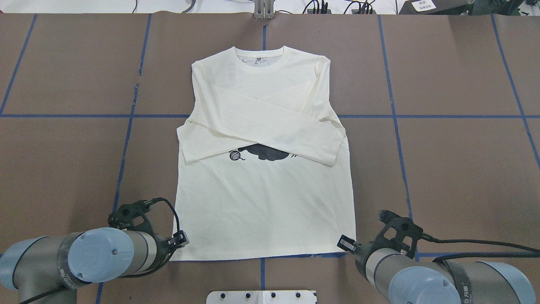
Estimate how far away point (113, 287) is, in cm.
72.9
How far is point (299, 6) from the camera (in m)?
1.196
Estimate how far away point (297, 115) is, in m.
0.886
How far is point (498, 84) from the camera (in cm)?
94.7
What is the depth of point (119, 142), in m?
0.864
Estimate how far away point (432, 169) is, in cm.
84.6
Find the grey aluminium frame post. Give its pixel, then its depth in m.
(263, 9), 0.990 m
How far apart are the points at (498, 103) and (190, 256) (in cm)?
102.7
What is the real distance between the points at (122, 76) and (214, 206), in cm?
52.3
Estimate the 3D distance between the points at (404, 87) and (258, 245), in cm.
66.4
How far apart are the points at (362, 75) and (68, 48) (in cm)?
97.3
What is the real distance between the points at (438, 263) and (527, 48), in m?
0.988
